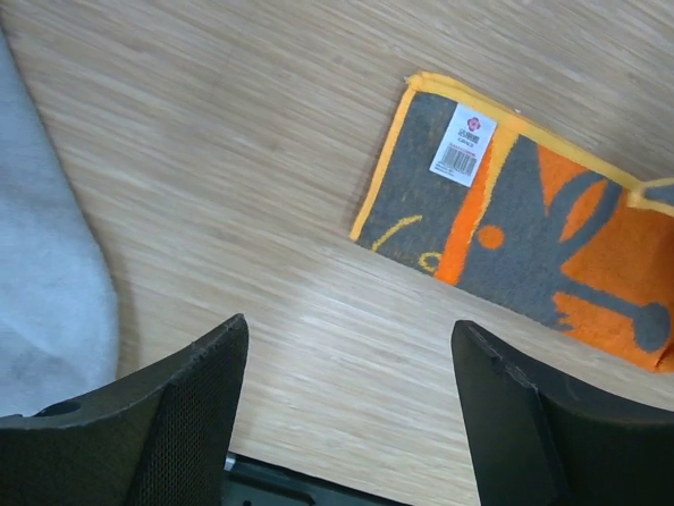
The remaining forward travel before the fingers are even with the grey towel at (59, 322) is 7.6 cm.
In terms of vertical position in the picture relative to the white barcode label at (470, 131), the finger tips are further down.
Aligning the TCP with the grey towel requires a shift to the left.
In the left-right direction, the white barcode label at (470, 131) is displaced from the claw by 7.7 cm right.
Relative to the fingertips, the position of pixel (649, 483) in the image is lower.
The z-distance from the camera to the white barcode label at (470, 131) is 30.0 cm.
